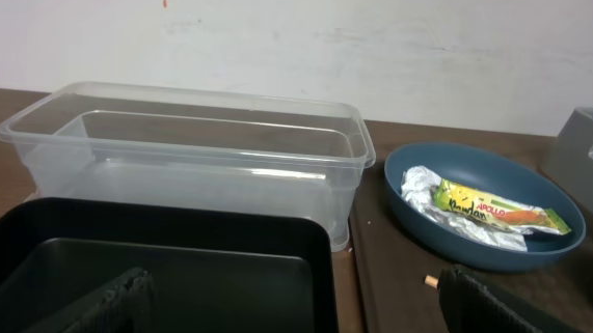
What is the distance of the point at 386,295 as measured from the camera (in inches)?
11.34

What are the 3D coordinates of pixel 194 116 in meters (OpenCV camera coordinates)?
(-0.119, -0.058, 0.392)

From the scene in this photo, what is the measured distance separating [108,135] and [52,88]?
12.02 inches

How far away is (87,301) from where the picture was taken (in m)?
0.07

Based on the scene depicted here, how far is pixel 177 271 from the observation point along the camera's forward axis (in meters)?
0.29

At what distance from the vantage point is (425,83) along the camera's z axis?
0.59 m

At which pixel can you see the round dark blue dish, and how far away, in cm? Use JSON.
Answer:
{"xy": [501, 170], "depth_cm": 42.1}

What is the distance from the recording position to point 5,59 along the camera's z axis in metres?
0.57

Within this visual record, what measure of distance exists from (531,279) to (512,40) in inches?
16.48

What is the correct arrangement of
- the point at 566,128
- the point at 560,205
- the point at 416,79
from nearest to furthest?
1. the point at 560,205
2. the point at 566,128
3. the point at 416,79

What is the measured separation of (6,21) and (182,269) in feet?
1.80

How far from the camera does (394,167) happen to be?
41.9 cm

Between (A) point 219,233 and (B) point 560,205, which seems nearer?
(A) point 219,233

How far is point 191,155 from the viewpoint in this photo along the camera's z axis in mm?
272

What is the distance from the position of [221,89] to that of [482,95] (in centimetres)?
46.7

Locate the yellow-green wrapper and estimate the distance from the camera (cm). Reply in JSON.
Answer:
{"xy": [495, 211], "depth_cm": 36.4}

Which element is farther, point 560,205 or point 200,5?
point 200,5

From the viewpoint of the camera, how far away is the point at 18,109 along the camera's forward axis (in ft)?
1.74

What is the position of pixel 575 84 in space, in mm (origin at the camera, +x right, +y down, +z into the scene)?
(497, -146, 595)
